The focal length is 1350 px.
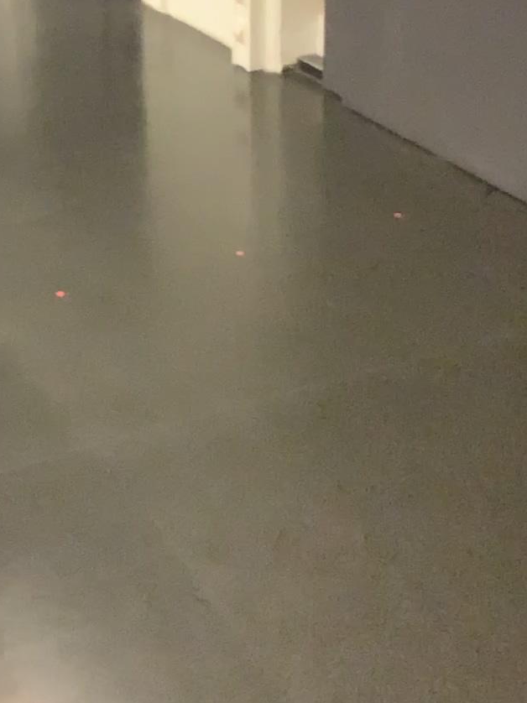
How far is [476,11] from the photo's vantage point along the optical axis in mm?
3705

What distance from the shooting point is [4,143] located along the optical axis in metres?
4.16

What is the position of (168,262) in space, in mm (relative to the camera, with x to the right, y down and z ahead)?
(-242, -225, 3414)

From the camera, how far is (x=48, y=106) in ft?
14.7

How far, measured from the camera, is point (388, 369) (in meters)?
2.95

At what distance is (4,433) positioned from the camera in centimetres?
271

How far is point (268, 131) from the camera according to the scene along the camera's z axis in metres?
4.27

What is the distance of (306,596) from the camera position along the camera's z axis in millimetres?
2286

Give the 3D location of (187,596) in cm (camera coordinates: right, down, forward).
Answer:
(-13, 40, 228)

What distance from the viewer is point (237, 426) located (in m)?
2.75

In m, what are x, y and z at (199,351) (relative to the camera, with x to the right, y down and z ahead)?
(-0.14, 0.00, 3.02)

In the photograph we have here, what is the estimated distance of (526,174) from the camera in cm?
370
